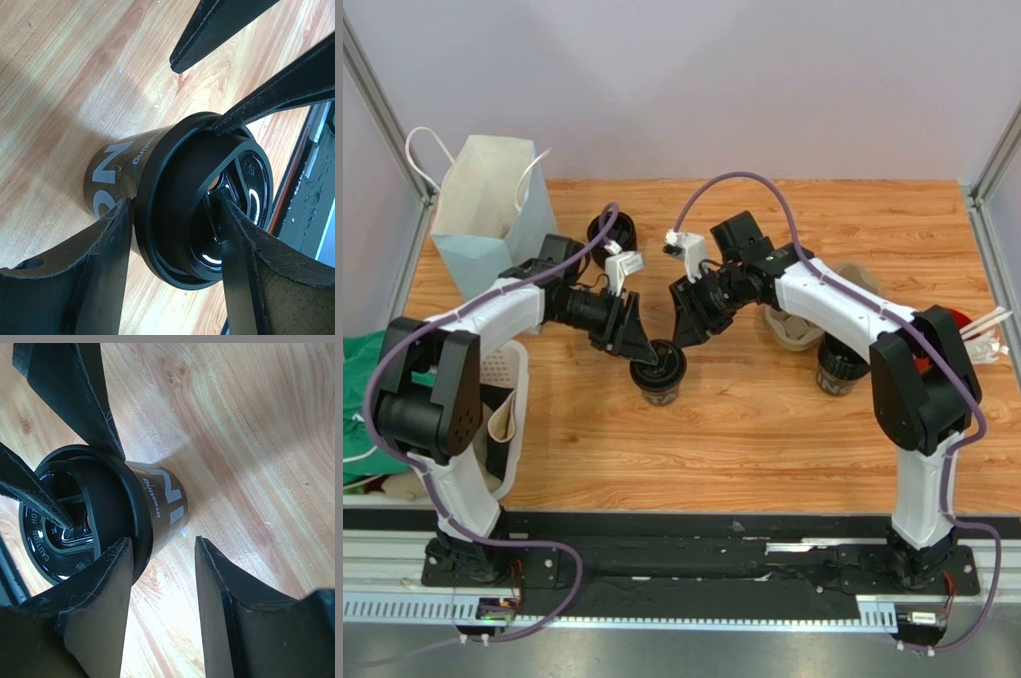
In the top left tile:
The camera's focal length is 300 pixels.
[request] Report the distance the cup at <117, 167> lies ahead of the fingertips along the gripper's heading. Use centimeters. Digits only.
[reply] 2.7
[request] does the gripper need to shift right to line up with the cup at <117, 167>
[reply] no
